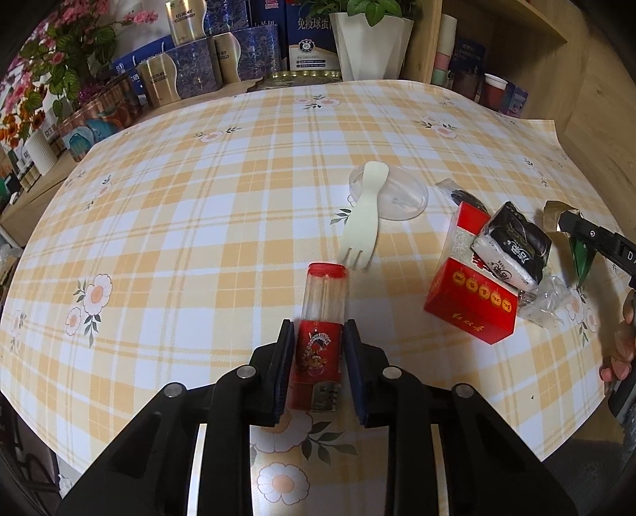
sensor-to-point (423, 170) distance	21 cm
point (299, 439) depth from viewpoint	10 cm
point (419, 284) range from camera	15 cm
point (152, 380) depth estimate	11 cm
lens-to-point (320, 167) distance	21 cm
